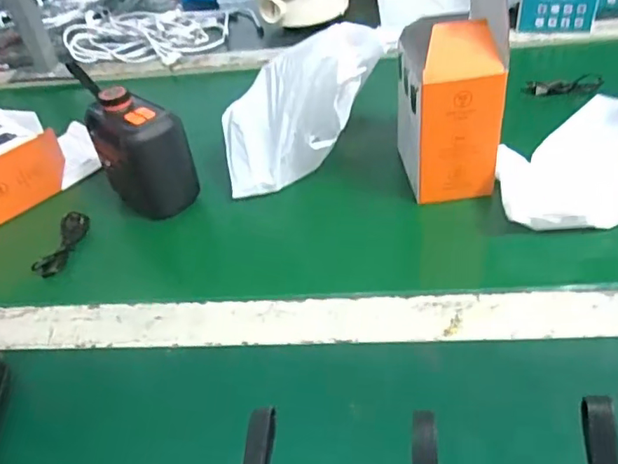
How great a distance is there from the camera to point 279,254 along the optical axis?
0.567m

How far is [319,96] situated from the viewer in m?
0.435

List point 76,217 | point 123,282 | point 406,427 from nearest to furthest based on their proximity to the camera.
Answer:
point 406,427
point 76,217
point 123,282

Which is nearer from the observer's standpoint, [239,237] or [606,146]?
[606,146]

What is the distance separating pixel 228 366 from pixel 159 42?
1.818 feet

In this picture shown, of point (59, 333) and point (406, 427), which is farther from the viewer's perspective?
point (59, 333)

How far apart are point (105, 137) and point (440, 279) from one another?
1.063 ft

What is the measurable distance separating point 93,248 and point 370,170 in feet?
0.897

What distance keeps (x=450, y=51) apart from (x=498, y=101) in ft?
0.176

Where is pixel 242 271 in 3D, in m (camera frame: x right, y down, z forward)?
(-0.069, 0.041, 0.571)

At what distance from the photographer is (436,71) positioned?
1.270 ft

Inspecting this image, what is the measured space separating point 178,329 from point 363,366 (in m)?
0.131

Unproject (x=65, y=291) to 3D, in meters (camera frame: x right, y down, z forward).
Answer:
(-0.229, 0.056, 0.517)

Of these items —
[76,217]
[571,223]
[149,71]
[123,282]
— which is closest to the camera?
[571,223]

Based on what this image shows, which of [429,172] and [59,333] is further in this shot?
[429,172]

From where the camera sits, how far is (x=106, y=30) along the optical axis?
0.800 meters

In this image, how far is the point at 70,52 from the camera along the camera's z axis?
0.753 m

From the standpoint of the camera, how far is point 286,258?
56.6 cm

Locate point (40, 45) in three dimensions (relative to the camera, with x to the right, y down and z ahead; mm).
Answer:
(-347, -241, 712)

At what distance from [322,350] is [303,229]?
0.711 ft

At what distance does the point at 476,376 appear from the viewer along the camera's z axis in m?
0.332

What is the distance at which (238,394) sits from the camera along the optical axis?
13.34 inches

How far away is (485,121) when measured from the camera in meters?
0.414
